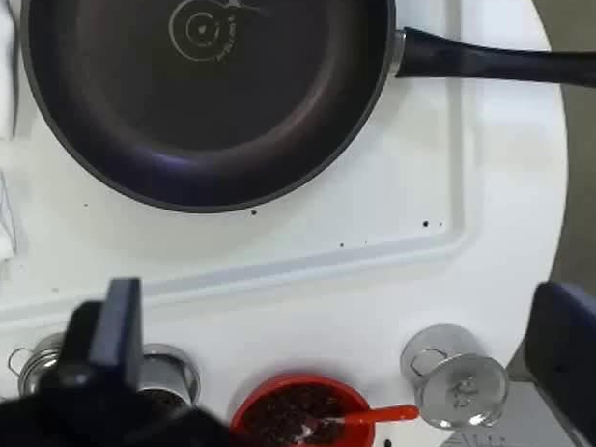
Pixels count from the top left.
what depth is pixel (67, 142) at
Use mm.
596mm
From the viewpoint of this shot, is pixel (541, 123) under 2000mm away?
Yes
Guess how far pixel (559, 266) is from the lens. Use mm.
1800mm
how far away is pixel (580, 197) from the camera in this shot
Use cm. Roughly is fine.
172cm
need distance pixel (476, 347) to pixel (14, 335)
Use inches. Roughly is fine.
20in
